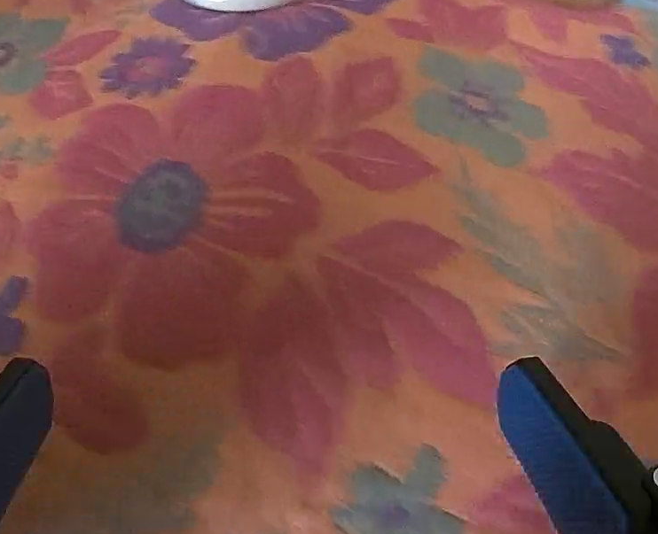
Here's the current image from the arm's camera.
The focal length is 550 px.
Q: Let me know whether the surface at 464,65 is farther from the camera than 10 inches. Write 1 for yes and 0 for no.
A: 0
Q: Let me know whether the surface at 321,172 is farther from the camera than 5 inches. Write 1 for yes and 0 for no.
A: 1
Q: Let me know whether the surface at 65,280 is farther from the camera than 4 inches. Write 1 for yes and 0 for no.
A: 1
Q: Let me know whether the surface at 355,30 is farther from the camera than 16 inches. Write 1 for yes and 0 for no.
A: 0
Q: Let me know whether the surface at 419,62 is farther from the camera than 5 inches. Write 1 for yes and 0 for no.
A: 1
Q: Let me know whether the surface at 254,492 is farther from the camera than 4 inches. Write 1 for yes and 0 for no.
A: 1
